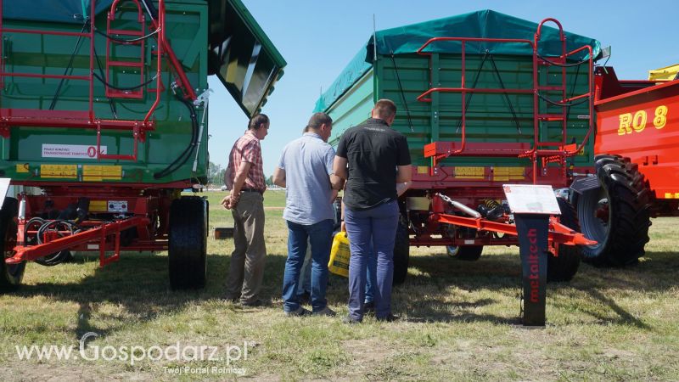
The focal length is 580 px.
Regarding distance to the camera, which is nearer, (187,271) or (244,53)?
(187,271)

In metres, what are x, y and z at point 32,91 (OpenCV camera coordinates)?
(-2.74, -0.89, 5.22)

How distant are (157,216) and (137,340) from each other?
8.99 feet

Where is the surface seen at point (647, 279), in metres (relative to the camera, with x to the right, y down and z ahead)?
(3.40, 0.98, 6.46)

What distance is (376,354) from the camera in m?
3.61

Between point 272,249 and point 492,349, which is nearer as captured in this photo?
point 492,349

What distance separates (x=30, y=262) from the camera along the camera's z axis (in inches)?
302

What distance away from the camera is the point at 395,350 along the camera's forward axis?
12.1 feet

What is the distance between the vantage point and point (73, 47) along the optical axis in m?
5.30

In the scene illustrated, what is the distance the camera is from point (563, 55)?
593 cm

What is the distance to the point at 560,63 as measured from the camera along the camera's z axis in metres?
6.02

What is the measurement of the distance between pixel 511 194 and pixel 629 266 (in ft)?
13.2

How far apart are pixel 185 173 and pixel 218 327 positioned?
1.58m

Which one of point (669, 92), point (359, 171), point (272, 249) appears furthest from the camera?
point (272, 249)

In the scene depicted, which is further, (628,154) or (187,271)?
(628,154)

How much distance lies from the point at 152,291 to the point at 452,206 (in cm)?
324

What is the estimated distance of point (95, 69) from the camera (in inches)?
209

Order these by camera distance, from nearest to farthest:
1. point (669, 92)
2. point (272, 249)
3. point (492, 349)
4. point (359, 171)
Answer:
point (492, 349) < point (359, 171) < point (669, 92) < point (272, 249)

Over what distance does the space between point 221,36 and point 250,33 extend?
1.53ft

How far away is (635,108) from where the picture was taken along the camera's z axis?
7.21m

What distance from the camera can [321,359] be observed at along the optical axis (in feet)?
11.3

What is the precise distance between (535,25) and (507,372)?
14.5 feet

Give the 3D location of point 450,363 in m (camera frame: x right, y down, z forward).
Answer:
(0.65, 1.01, 3.42)
